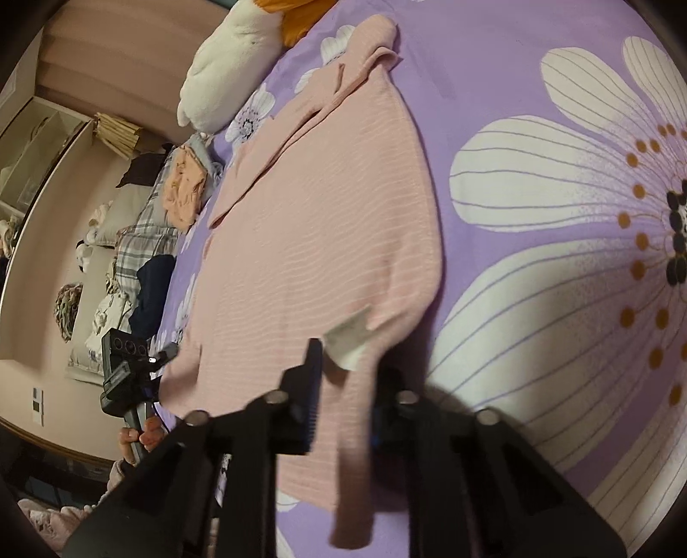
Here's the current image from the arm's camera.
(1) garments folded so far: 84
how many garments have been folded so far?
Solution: 84 garments have been folded so far.
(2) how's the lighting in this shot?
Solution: It's fairly dim indoor lighting, with dark corners around the frame.
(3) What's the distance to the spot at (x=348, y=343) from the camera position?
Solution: ~4.0 in
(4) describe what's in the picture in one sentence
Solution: A black gripper is over a pink striped garment laid on a purple sheet with big white flowers, with another hand-held device at left and piles of clothes and cushions behind.
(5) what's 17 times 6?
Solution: It's 102
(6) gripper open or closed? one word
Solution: Open
